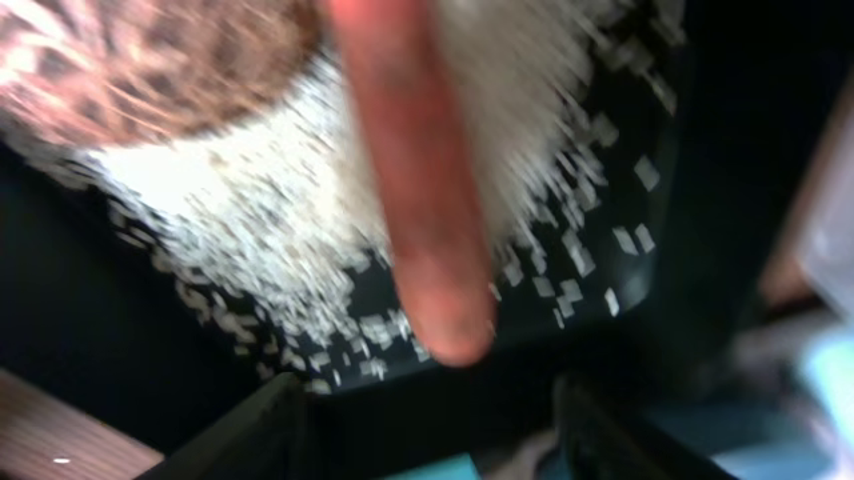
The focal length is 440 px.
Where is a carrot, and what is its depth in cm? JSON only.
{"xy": [407, 108], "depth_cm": 8.6}
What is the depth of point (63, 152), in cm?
10.2
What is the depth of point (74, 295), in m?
0.109
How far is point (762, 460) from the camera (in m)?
0.235
